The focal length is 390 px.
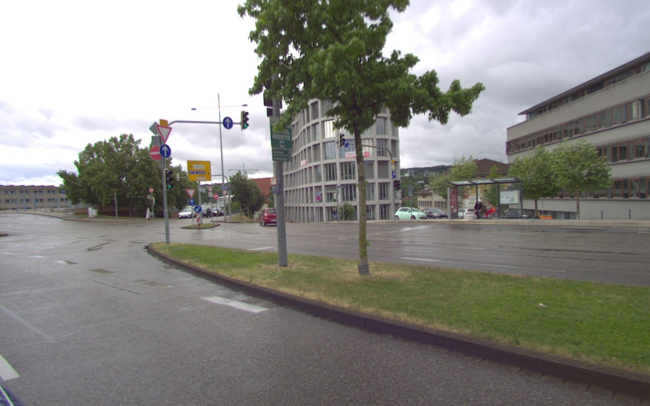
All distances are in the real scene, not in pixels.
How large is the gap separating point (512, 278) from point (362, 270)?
2.86 metres

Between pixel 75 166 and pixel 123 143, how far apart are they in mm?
10145

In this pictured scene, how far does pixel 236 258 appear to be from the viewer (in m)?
11.7

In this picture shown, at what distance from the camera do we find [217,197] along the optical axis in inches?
1657

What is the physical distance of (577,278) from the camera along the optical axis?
8.23 meters

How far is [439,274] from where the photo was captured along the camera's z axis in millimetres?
8240

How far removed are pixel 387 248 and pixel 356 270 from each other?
650 centimetres

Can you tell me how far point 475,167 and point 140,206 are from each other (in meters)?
45.3

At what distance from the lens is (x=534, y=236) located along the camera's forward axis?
18211mm

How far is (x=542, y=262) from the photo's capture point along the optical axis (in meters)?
10.5

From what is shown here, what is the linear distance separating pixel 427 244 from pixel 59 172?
5760 cm

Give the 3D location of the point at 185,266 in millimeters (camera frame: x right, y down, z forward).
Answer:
(-3714, 1653, 10155)

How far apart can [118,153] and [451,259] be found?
55251mm

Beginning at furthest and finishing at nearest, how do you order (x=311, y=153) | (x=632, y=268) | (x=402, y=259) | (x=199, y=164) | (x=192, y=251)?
(x=311, y=153), (x=199, y=164), (x=192, y=251), (x=402, y=259), (x=632, y=268)

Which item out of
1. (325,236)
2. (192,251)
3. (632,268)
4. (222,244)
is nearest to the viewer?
(632,268)

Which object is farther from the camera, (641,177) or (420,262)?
(641,177)

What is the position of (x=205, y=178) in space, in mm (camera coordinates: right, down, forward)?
(-10357, -2086, 33061)

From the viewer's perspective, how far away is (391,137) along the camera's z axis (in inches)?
2639

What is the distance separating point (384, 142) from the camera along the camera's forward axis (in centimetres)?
6652

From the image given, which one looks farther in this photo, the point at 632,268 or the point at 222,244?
the point at 222,244

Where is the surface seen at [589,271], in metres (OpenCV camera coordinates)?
(5.98, 1.52, 8.86)

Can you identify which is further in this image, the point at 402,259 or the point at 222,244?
the point at 222,244

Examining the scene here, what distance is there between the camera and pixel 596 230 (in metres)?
19.8
